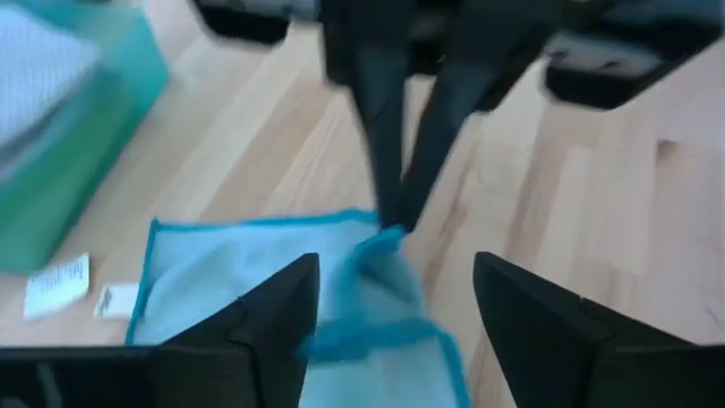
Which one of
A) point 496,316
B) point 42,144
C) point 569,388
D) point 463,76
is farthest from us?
point 42,144

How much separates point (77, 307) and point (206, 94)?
0.718ft

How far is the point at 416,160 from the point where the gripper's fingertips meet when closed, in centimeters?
3.6

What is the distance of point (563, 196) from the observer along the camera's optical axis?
0.942 feet

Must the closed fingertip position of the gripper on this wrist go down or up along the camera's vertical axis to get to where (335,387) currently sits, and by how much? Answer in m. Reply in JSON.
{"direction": "down", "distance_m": 0.093}

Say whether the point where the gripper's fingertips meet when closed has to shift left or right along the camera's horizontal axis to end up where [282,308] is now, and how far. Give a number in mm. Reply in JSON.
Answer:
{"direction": "left", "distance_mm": 26}

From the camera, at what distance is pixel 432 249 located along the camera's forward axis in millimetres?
274

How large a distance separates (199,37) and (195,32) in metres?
0.01

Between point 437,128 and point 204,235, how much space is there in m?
0.23

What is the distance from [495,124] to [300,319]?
29.3cm

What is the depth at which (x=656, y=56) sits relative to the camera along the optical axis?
13.1 cm

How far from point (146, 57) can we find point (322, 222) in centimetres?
24.1

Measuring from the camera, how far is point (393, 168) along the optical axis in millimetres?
118

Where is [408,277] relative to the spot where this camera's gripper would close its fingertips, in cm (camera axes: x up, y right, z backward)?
(-3.0, 2.0, -15.1)

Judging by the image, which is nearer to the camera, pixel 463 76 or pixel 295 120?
pixel 463 76

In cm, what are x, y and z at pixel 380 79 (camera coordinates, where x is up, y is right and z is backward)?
(4.1, 0.5, -11.9)

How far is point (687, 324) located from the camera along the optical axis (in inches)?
9.34

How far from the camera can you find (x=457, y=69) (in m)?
0.12

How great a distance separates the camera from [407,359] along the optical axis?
23.3cm

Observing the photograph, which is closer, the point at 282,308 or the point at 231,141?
the point at 282,308

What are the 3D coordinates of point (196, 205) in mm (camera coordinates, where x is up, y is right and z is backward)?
(2, -141, -305)

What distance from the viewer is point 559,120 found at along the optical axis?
323mm

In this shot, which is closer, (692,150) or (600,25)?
(600,25)

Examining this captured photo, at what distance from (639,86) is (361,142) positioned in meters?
0.21

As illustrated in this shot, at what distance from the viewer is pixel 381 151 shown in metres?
0.12

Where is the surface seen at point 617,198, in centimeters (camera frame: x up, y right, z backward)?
(0.7, 19.6, -28.3)

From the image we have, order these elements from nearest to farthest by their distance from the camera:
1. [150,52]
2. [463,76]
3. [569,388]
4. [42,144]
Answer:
[569,388] → [463,76] → [42,144] → [150,52]
